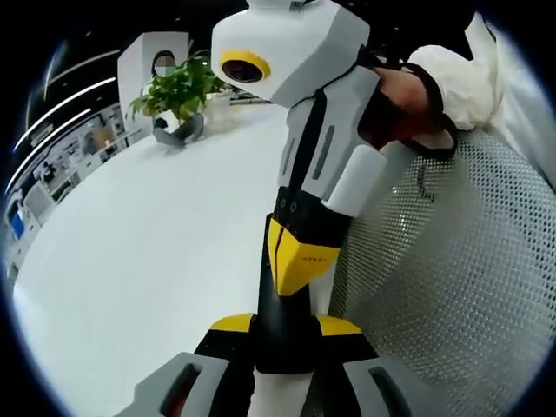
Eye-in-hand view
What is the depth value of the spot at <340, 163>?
61 mm.
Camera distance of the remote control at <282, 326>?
100 mm.
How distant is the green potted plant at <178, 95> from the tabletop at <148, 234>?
496 mm.
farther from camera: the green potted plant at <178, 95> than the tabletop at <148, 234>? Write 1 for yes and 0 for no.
1
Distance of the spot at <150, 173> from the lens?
329 mm.
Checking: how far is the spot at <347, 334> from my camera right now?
76 mm.
